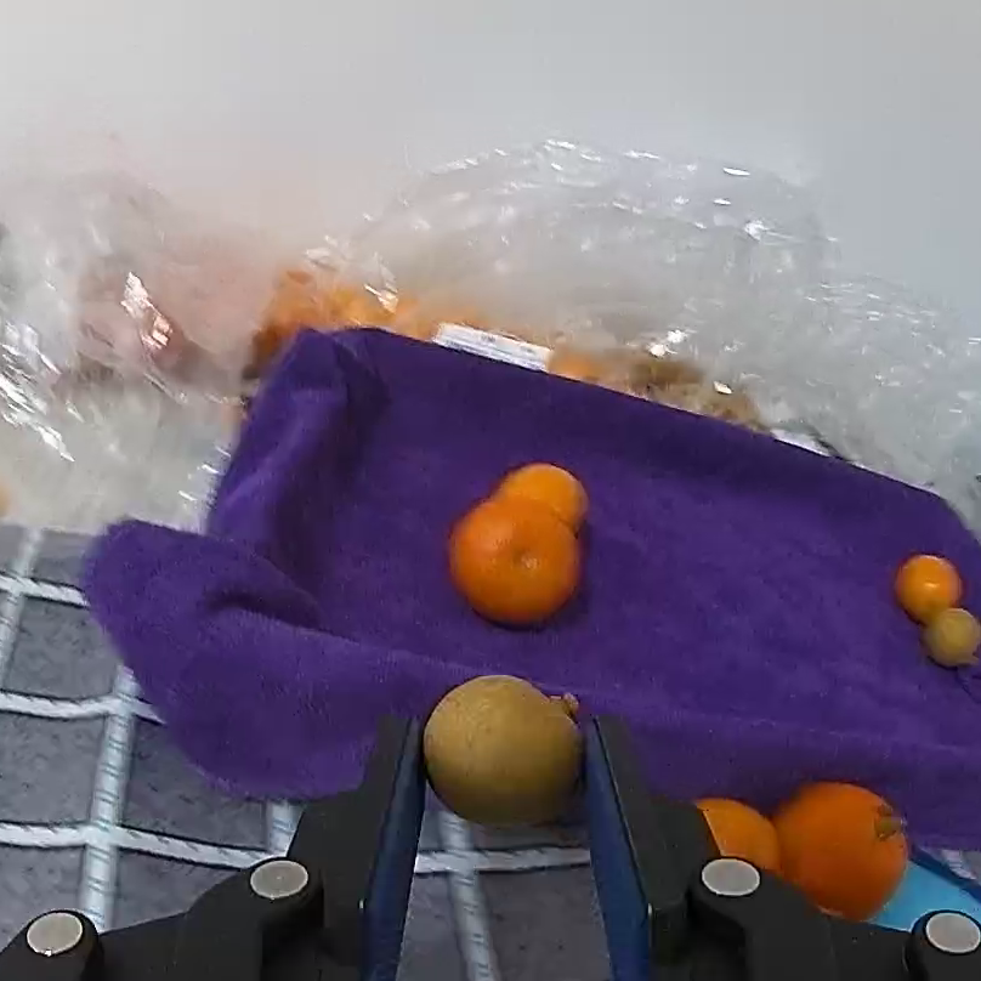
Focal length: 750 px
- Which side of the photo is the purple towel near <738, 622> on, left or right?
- Right.
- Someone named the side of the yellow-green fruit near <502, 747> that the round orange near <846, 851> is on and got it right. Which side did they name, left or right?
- Right.
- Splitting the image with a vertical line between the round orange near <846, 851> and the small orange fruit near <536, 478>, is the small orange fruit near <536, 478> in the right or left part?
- Left.
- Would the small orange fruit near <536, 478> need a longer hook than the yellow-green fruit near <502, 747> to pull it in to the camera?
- Yes.
